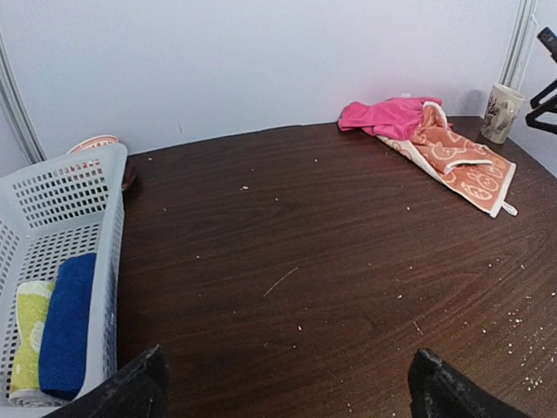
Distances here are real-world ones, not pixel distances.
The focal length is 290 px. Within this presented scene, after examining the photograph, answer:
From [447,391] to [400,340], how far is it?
0.24 m

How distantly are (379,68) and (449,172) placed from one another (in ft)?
0.88

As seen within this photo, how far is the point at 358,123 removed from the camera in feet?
1.86

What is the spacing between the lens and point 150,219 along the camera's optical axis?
394 mm

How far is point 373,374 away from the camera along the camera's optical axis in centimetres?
24.9

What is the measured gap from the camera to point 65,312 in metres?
0.21

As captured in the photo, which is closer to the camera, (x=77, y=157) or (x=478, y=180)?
(x=77, y=157)

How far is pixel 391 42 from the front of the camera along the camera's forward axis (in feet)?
1.69

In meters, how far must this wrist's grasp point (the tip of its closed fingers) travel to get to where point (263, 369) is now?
0.19

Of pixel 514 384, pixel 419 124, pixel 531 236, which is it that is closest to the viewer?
pixel 514 384

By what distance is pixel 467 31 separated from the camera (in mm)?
523

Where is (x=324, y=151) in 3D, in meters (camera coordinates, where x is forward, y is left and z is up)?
(0.526, -0.070, 0.121)

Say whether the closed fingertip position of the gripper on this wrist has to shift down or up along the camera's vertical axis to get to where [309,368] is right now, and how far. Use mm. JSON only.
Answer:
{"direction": "down", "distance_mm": 92}

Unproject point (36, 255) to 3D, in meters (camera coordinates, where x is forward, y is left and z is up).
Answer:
(0.329, 0.378, -0.057)

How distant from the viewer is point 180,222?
1.287 feet

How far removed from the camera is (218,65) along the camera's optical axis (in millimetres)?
468

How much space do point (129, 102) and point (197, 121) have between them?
140 mm

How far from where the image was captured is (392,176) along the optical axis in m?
0.48

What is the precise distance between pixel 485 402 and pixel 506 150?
2.527 feet

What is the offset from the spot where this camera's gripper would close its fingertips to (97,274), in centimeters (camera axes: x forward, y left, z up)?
(11.0, 15.7, 0.6)

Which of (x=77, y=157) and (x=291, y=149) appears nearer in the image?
(x=77, y=157)

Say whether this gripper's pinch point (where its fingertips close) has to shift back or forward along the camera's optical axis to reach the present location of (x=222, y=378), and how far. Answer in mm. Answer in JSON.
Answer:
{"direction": "forward", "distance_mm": 153}

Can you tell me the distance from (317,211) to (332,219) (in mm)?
25

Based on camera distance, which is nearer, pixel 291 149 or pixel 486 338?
pixel 486 338

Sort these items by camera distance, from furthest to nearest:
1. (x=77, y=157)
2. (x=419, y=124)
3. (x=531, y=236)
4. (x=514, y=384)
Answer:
(x=419, y=124)
(x=531, y=236)
(x=77, y=157)
(x=514, y=384)

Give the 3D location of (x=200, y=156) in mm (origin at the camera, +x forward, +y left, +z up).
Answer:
(511, 156, 112)

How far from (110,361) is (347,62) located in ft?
2.02
